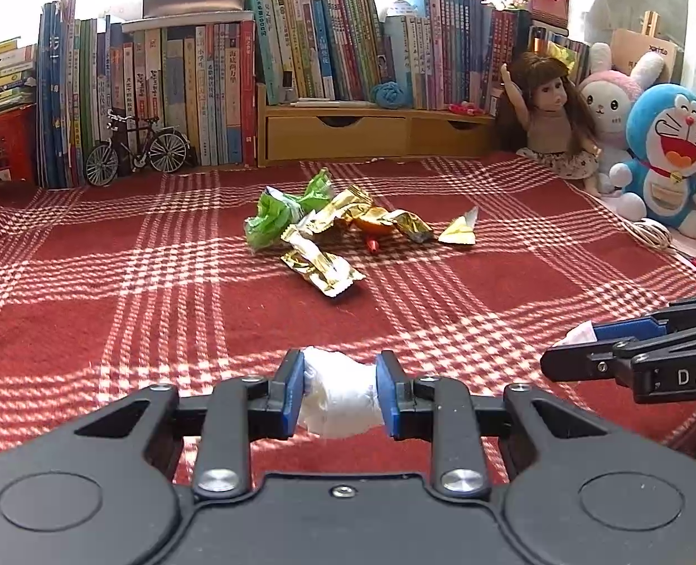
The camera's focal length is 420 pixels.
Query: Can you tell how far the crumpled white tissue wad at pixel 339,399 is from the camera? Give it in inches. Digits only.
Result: 5.4
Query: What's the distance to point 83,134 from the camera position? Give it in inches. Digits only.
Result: 20.3
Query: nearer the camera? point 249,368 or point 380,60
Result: point 249,368
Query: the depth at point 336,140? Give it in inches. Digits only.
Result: 25.5
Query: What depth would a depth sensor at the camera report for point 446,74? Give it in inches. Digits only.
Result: 27.1
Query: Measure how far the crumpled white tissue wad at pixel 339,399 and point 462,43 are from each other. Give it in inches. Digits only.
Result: 29.6
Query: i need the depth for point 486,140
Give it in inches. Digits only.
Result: 29.4
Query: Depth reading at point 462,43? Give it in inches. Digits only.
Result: 26.2
